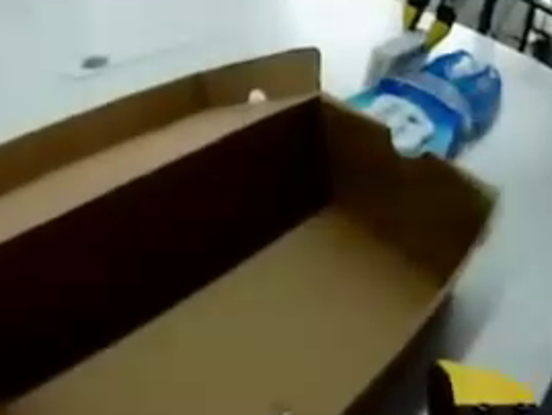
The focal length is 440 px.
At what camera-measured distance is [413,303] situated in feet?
0.958

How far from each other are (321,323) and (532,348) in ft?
0.545

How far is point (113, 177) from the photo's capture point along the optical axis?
22.9 cm

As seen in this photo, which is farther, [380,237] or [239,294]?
[380,237]

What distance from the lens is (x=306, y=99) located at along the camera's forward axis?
0.304 metres

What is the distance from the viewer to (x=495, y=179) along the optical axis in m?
0.416

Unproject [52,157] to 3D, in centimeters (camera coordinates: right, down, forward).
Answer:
(-18.6, -4.0, 32.6)

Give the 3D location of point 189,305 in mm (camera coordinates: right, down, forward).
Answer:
(-54, 64, 272)

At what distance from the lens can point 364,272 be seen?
0.309 meters

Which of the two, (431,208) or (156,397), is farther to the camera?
(431,208)

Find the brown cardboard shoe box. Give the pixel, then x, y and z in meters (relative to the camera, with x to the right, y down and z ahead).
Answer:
(193, 284), at (-0.054, 0.052, 0.284)

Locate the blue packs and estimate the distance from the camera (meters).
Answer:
(440, 105), 0.448 meters

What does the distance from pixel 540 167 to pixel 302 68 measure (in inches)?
12.79

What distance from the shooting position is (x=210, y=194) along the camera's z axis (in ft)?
0.897

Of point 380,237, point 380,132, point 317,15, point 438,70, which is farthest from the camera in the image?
point 317,15

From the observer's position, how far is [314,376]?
0.801 ft

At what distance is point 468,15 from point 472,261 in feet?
7.163

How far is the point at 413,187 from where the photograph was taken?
0.291m

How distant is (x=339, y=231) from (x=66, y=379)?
221 mm
